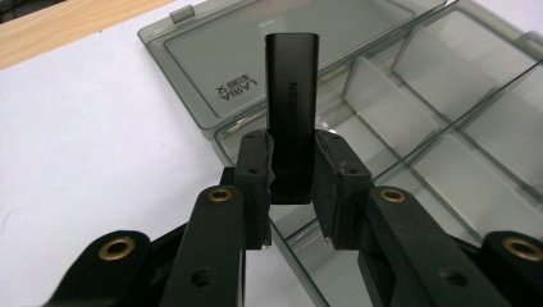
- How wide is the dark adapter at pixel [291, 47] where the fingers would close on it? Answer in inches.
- 0.7 in
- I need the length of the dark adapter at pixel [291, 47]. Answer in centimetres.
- 6.6 cm
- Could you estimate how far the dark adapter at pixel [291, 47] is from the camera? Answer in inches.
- 3.7 in
